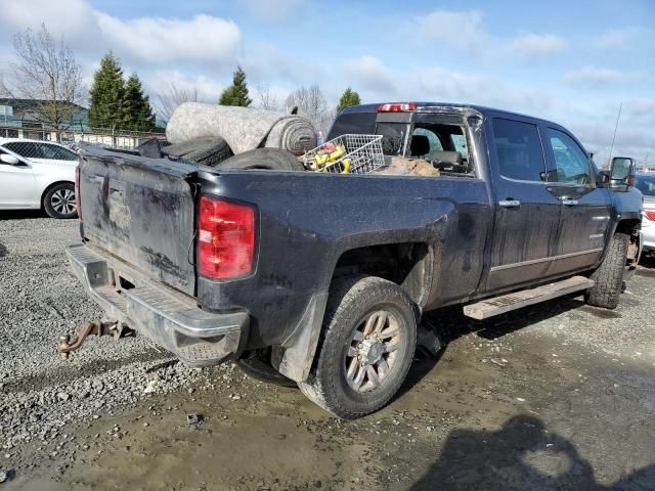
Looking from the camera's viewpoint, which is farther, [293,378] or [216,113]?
[216,113]

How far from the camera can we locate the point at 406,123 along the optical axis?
4504 mm

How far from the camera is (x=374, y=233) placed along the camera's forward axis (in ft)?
10.1

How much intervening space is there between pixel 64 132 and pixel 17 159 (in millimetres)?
14600

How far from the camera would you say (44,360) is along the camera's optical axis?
3.80 m

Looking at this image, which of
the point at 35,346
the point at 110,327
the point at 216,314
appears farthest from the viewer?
the point at 35,346

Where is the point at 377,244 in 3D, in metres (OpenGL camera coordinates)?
(0.31, 0.00, -3.25)

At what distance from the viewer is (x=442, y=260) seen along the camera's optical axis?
3596 millimetres

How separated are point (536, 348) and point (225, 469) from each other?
3.26 m

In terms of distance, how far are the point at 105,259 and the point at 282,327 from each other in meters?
1.40

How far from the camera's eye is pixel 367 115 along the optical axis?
15.9 feet

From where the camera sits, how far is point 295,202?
2.70m

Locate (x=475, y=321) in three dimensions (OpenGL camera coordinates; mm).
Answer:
(1521, -784, -5441)

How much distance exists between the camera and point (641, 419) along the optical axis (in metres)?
3.67

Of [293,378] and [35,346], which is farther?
[35,346]

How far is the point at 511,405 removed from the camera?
3752 mm

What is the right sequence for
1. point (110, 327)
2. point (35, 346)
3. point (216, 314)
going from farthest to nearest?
point (35, 346)
point (110, 327)
point (216, 314)

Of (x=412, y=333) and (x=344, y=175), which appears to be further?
(x=412, y=333)

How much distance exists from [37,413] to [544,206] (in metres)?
3.99

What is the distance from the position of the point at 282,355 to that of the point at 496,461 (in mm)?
1381

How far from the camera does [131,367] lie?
12.5ft

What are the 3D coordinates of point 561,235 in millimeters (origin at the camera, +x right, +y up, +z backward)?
(2097, 87, -4746)

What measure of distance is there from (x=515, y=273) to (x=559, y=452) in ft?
5.07
